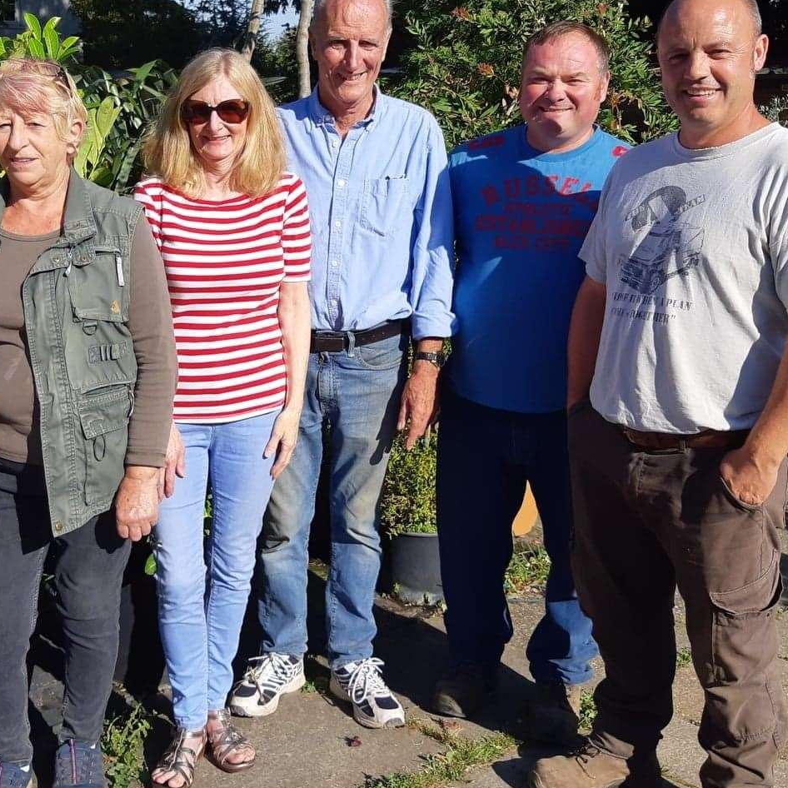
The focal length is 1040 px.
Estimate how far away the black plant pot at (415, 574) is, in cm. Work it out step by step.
Endpoints: (415, 533), (416, 605)
True span ≈ 27.9 cm
Span in pixels = sqrt((416 - 415)^2 + (605 - 533)^2) = 72 px
Distance from the camera = focal length * true span / span in pixels = 1040 * 27.9 / 72 = 403.0 cm
